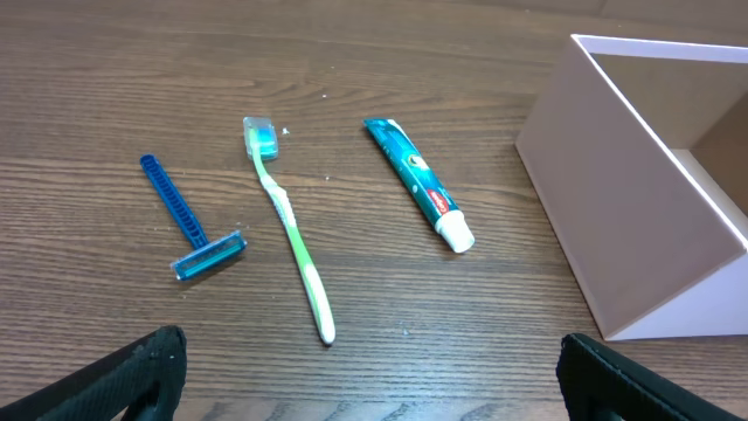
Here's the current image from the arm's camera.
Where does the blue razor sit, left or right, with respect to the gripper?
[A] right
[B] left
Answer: B
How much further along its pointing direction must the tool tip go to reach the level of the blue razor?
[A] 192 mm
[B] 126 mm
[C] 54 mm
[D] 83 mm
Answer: B
